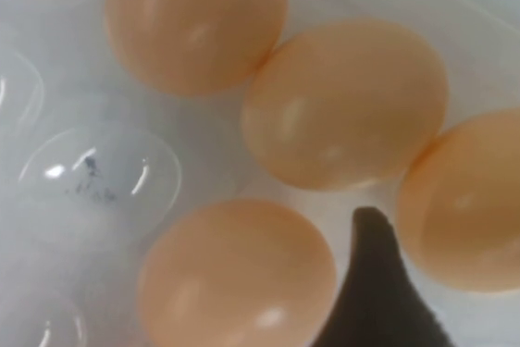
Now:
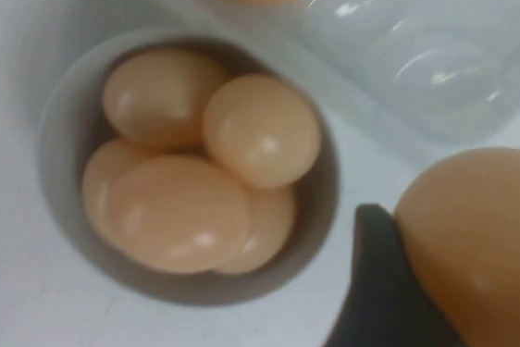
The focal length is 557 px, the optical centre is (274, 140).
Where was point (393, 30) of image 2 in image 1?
out of view
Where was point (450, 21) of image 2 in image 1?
out of view
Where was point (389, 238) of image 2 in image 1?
on the gripper
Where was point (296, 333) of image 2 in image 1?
out of view
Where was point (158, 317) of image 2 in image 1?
out of view
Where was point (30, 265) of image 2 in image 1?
out of view
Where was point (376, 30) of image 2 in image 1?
out of view
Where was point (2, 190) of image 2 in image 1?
out of view
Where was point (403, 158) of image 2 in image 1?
out of view
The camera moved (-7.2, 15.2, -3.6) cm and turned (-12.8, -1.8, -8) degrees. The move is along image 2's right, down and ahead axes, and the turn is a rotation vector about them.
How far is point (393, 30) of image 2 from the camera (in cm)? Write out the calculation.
Same point in image 1: out of view, so can't triangulate
Depth: about 24.0 cm
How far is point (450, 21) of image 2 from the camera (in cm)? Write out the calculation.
Same point in image 1: out of view, so can't triangulate
Depth: about 23.6 cm
